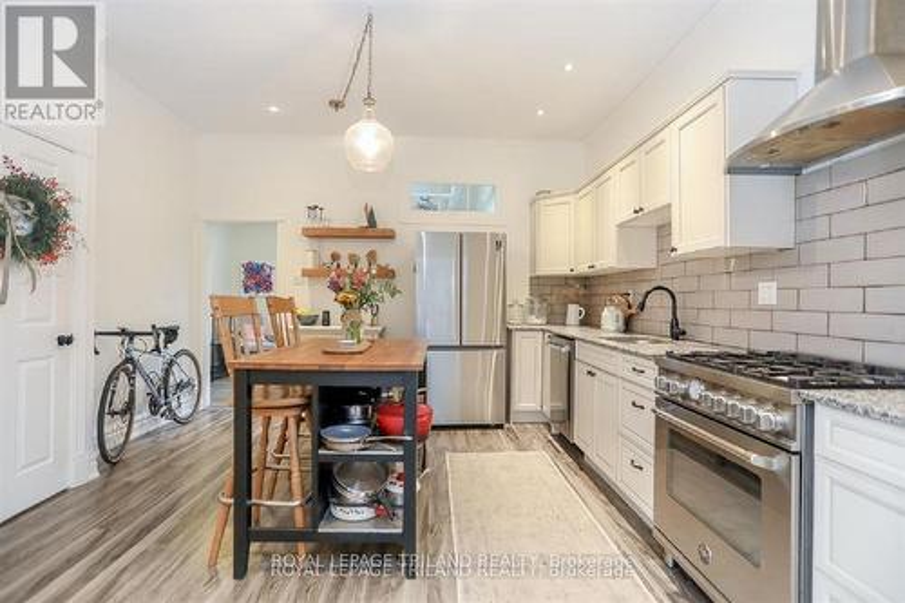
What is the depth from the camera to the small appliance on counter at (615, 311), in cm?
393.3
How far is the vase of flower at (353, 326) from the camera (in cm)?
258.6
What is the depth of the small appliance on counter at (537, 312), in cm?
505.1
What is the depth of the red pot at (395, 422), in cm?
214.3
